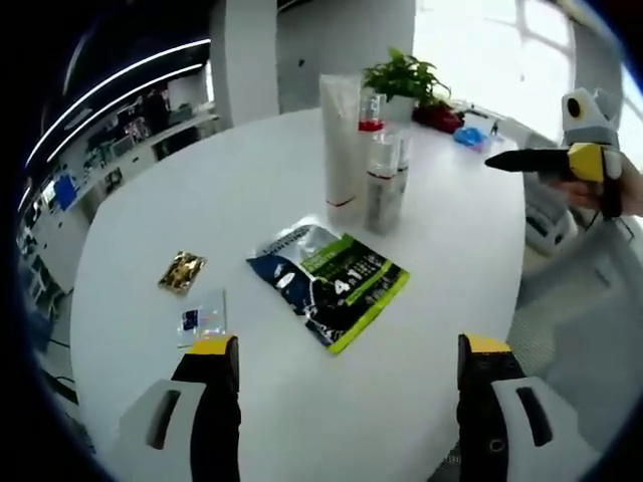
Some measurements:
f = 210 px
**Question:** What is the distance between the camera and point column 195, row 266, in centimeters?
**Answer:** 22.8cm

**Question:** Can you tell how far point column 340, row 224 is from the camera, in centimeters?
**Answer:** 28.3cm

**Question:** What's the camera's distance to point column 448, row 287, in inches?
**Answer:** 8.4in

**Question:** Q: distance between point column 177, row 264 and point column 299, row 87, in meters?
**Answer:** 3.259m

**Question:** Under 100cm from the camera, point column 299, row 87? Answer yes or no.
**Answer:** no

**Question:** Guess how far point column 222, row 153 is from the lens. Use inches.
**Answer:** 21.4in

